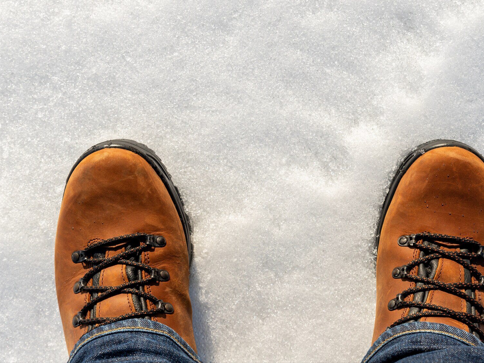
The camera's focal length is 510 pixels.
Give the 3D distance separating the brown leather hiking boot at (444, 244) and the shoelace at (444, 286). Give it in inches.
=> 1.4
